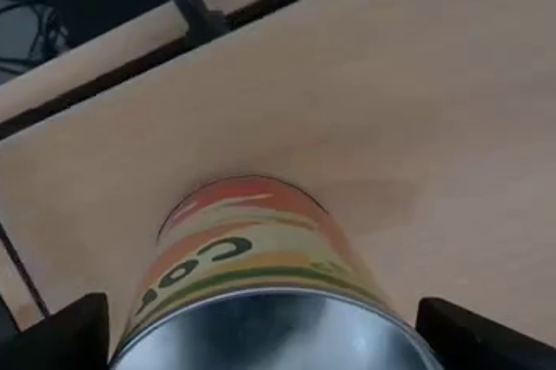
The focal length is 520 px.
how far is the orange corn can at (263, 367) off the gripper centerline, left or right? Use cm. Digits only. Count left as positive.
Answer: 0.4
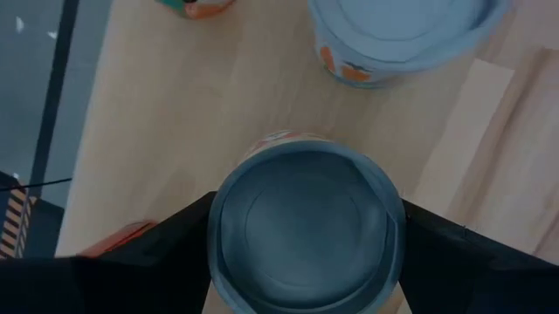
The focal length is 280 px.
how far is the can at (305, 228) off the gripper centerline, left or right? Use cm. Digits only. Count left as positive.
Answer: 0.2
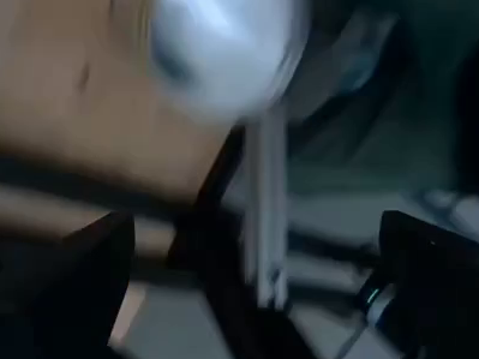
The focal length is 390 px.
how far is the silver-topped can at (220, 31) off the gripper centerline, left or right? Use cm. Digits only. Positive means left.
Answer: 1.4
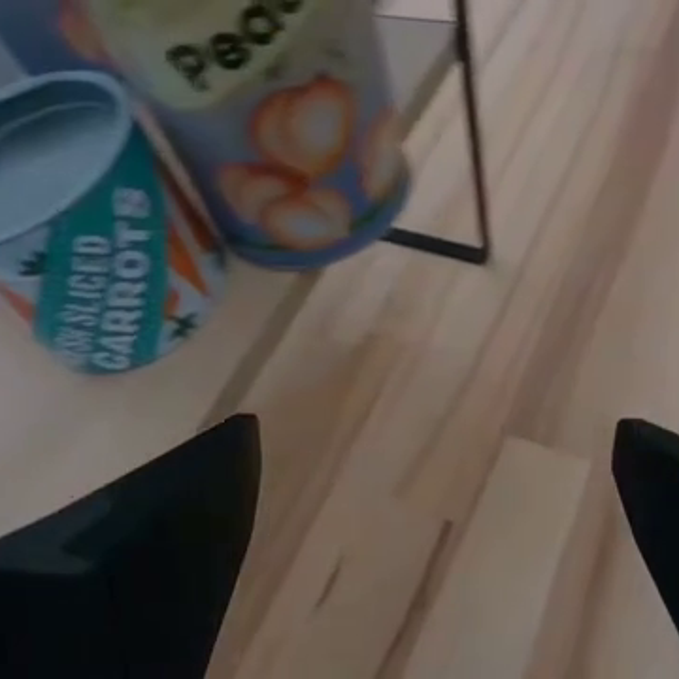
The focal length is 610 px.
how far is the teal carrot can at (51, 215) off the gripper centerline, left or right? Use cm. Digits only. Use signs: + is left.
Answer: 8.5
